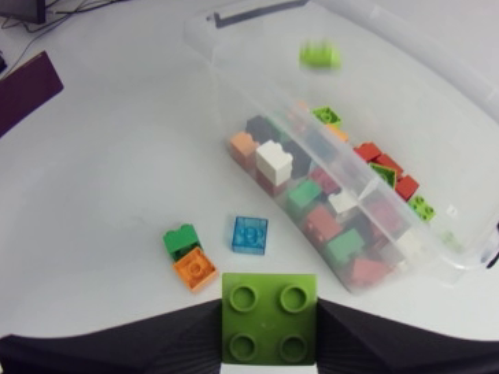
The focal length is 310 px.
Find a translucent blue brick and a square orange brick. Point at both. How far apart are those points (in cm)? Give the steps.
Translucent blue brick: at (250, 228), depth ≈ 30.4 cm
Square orange brick: at (195, 269), depth ≈ 29.2 cm
Difference across the image ≈ 6.6 cm
Depth difference = 30.4 − 29.2 = 1.2 cm
Distance = √(difference across the image² + depth difference²) = √(6.6² + 1.2²) = 6.7 cm
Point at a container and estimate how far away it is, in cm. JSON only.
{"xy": [414, 104], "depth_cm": 27.6}
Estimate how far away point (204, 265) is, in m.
0.294
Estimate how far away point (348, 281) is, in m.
0.282
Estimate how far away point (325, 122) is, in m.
0.351
